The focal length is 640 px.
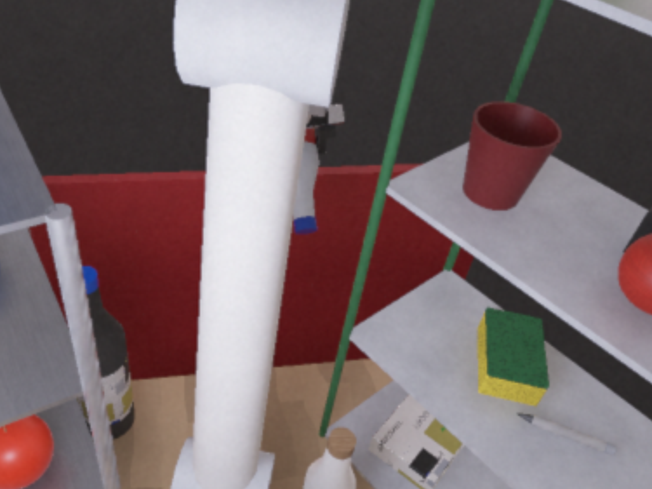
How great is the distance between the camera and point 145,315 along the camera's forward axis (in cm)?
118.3

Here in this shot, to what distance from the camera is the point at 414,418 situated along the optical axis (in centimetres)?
94.7

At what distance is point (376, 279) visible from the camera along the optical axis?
125.9 cm

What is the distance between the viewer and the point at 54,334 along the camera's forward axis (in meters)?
0.55

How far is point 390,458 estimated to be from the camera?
913mm

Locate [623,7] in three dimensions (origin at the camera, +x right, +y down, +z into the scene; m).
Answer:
(0.188, -0.150, 0.421)

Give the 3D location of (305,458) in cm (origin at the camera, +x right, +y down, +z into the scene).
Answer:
(-3.2, 31.1, 92.1)

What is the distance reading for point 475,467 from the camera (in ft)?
3.10

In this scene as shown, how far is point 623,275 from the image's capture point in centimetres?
54.0

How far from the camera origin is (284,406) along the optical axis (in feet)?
3.22

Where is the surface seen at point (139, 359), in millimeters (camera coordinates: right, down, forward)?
(-379, 234, 1266)

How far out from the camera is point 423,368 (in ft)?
2.53
